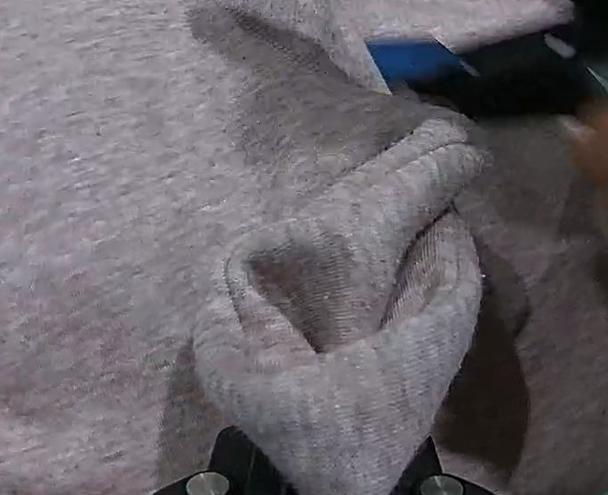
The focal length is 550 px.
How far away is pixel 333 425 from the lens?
2.87 inches

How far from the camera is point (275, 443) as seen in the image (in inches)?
2.88

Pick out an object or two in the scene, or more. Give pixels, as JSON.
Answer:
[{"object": "small pink knit sweater", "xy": [86, 138]}]

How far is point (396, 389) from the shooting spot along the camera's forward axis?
0.077 meters

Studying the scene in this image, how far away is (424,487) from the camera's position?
2.97 inches

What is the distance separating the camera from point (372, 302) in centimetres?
8.6

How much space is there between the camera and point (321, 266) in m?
0.085

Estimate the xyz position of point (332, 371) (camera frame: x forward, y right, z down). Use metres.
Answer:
(0.076, 0.004, 0.017)

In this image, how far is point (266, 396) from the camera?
0.073 meters

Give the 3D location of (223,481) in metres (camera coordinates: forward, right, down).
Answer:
(0.076, -0.012, 0.035)

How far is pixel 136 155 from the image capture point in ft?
0.449
